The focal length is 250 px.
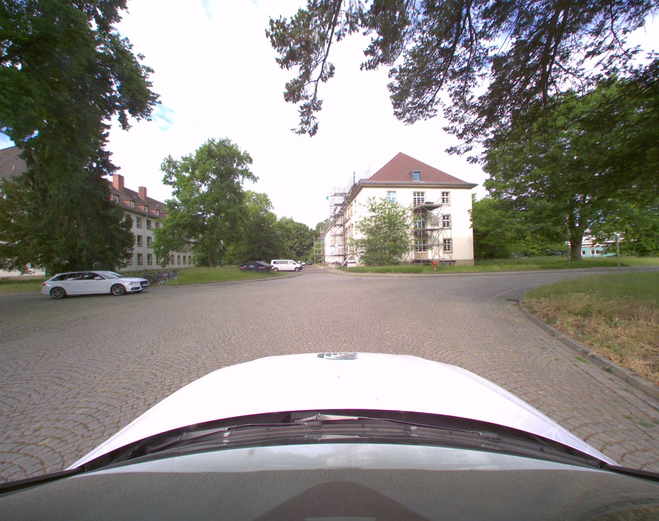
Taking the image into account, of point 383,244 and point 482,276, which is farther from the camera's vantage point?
point 383,244

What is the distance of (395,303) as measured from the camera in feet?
28.3

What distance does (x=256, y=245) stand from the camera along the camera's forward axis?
54252 millimetres

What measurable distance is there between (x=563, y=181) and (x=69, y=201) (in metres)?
32.5

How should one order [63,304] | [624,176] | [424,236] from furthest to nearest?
[424,236] > [63,304] > [624,176]

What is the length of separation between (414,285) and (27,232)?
31.3 meters

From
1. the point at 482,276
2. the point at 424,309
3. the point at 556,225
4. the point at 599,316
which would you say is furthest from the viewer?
the point at 556,225

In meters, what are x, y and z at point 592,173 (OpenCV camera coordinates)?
(4.82, -1.58, 4.59)

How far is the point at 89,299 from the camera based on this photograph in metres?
12.9

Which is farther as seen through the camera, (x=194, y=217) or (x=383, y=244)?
(x=194, y=217)

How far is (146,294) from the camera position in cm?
1386

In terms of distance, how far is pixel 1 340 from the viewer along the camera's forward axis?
5.88 meters

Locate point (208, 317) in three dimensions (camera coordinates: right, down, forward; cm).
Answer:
(-365, 168, 718)

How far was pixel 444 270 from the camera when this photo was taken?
78.0 ft

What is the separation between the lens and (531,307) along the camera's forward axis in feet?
22.0

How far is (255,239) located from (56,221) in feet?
106

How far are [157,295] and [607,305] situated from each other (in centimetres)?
1751

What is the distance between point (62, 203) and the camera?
849 inches

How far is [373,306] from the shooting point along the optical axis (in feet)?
26.7

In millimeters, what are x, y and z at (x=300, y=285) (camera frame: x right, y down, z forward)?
(-2120, 1662, 15725)

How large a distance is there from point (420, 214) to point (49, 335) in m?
33.1

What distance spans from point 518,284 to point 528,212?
1470 centimetres

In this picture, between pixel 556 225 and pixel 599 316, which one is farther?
pixel 556 225
